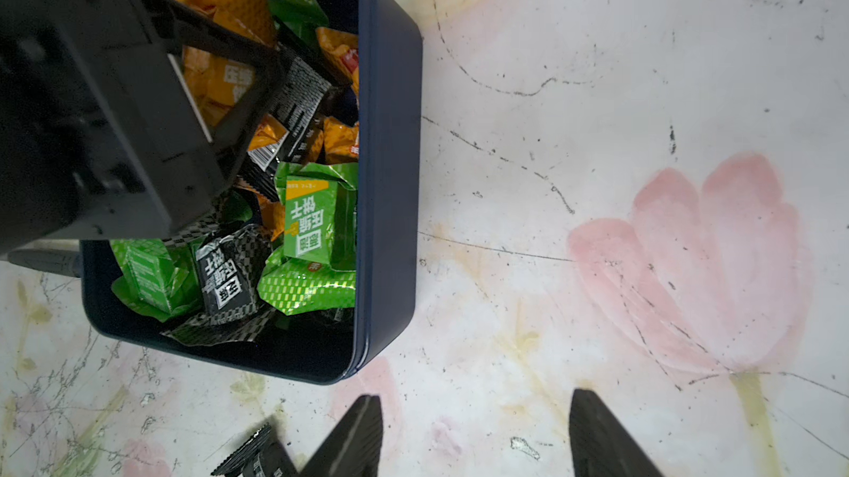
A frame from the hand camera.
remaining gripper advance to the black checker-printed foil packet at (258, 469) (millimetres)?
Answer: ~77 mm
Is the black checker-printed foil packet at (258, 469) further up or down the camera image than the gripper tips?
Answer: down
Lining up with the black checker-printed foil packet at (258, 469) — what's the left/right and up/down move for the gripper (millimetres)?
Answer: left by 142 mm, down by 161 mm
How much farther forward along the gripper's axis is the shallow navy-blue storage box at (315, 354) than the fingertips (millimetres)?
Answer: ~77 mm
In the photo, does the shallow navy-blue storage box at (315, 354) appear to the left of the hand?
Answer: yes
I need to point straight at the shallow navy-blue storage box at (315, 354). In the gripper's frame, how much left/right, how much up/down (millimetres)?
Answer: left by 85 mm, down by 63 mm
